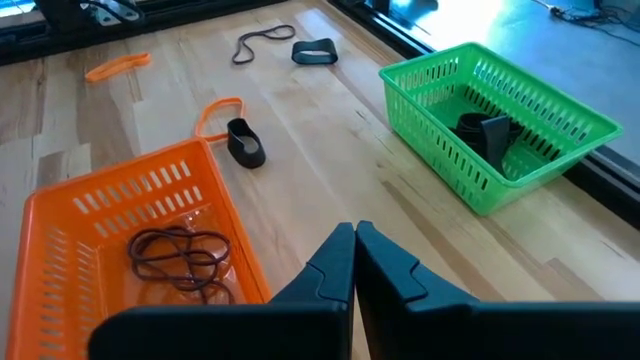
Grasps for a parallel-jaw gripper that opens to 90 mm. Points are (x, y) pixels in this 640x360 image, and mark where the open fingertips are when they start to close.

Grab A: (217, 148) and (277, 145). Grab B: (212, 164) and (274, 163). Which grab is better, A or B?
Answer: A

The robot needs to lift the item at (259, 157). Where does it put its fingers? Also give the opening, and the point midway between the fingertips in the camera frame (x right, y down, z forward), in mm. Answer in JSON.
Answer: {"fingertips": [[222, 158], [267, 138]], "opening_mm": 46, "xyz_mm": [-75, -30, 300]}

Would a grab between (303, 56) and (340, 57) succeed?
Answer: No

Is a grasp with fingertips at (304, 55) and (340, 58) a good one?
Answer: No

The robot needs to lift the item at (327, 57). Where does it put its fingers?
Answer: [[286, 56], [344, 58]]

